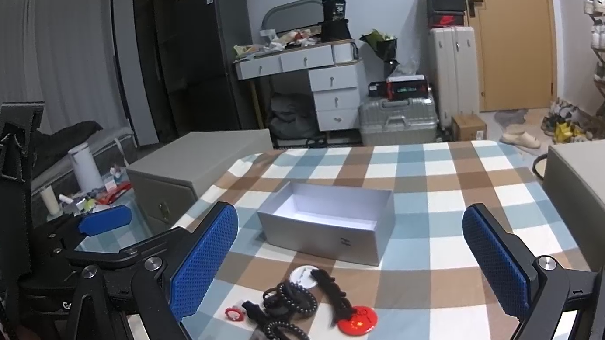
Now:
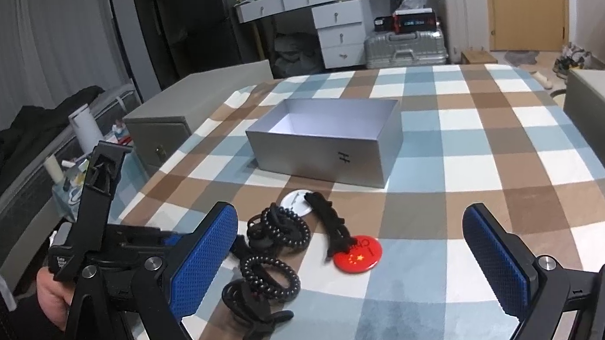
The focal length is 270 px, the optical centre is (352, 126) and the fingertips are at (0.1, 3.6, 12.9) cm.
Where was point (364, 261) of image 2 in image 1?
[363, 326]
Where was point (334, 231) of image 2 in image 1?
[337, 302]
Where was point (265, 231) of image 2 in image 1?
[281, 302]
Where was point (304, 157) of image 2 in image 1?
[309, 238]
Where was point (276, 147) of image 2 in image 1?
[283, 228]
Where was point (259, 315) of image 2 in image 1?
out of view
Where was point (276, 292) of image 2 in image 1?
out of view
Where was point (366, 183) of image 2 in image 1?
[363, 261]
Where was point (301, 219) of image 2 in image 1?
[309, 292]
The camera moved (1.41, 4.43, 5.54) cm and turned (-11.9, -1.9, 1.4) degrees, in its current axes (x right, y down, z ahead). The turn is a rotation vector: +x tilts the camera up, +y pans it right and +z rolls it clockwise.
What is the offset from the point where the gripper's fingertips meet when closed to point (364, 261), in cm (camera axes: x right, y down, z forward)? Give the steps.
Same point in image 1: (363, 326)
Lens distortion: too large to triangulate
Depth by eye ≈ 20.8 cm
Right of the camera ≈ 1.0 cm
Down from the camera ≈ 11.4 cm
Offset = (right, down, depth) - fingertips = (1.0, 11.4, 20.8) - (0.1, 3.6, 12.9) = (0.9, 7.8, 7.9) cm
Would the fingertips close on that exact spot? no
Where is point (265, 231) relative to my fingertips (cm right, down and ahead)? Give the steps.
Same point in image 1: (281, 302)
Lens distortion: too large to triangulate
Depth by eye ≈ 22.2 cm
Right of the camera ≈ -7.8 cm
Down from the camera ≈ 9.5 cm
Offset = (right, down, depth) - fingertips = (-7.8, 9.5, 22.2) - (0.1, 3.6, 12.9) = (-7.9, 5.9, 9.3) cm
Would the fingertips close on that exact spot? no
